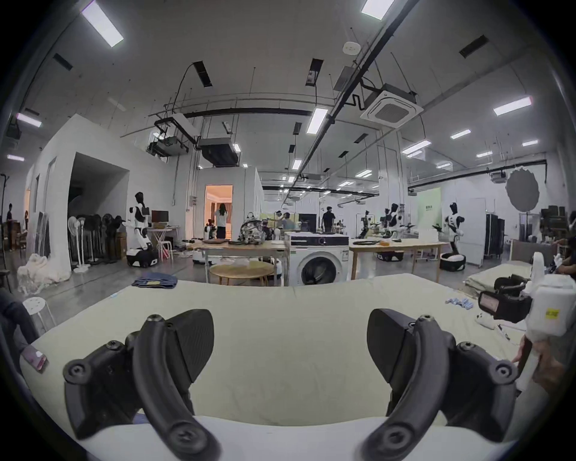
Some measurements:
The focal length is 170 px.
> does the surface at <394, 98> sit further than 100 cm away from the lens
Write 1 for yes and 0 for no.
1
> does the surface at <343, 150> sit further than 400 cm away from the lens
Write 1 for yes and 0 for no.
1
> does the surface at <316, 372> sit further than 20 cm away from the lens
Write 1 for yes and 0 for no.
1
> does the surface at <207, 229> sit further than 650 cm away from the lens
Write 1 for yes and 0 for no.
0
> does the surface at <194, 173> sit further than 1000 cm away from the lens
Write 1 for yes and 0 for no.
0
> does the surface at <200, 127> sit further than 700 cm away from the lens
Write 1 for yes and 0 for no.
0
